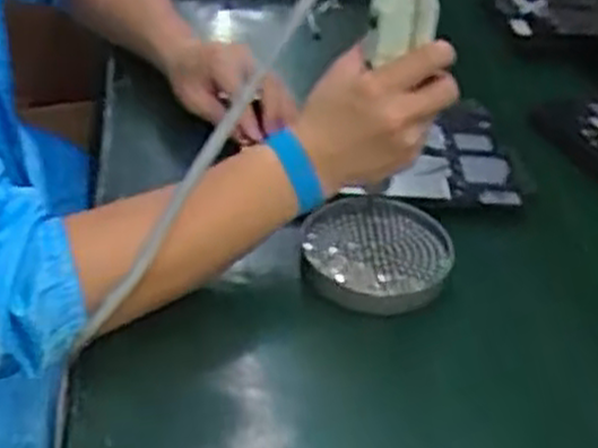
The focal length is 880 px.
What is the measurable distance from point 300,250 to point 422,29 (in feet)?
0.612

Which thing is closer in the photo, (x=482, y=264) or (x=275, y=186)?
(x=275, y=186)

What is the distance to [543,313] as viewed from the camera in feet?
2.082

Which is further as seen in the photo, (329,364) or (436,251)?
(436,251)

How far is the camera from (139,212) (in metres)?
0.579

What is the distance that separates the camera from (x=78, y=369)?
0.581m

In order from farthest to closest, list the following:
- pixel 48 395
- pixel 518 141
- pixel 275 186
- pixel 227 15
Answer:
pixel 227 15 → pixel 518 141 → pixel 48 395 → pixel 275 186

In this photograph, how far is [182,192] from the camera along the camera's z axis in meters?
0.546

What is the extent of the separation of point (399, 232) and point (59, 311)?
0.273 meters

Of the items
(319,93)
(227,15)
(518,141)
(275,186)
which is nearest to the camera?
(275,186)

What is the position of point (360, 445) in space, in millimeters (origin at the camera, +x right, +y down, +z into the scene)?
(37, 135, 530)

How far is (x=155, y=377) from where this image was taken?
587 millimetres

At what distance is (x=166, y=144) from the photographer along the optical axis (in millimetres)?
877

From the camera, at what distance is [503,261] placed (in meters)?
0.676

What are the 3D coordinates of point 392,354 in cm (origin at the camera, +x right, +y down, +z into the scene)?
(6.4, 8.9, 59.1)

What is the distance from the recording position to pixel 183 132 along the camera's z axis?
2.879 ft

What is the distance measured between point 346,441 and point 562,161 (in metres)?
0.412

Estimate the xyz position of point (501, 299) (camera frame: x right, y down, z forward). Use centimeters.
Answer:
(15.0, 5.6, 64.1)

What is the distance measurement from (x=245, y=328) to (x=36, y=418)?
0.733ft

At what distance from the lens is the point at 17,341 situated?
0.539m

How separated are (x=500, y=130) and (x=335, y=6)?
0.304 meters

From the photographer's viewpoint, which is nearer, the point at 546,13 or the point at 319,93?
the point at 319,93

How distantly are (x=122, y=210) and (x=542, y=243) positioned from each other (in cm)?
33.7
